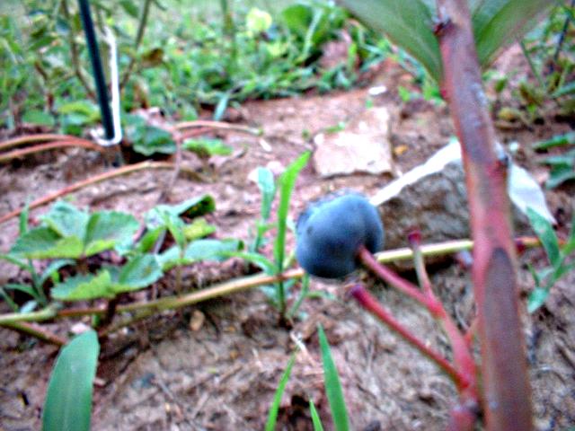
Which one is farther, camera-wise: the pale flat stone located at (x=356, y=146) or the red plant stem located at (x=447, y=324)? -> It would be the pale flat stone.
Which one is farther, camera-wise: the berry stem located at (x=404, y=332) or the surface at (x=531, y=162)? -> It would be the surface at (x=531, y=162).
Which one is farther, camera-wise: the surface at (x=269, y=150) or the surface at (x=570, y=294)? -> It would be the surface at (x=269, y=150).
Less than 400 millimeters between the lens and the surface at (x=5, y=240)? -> Yes.
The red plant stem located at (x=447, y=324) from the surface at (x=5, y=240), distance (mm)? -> Around 193 millimeters.
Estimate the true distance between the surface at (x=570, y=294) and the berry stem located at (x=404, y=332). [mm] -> Somewhere around 121 millimeters.
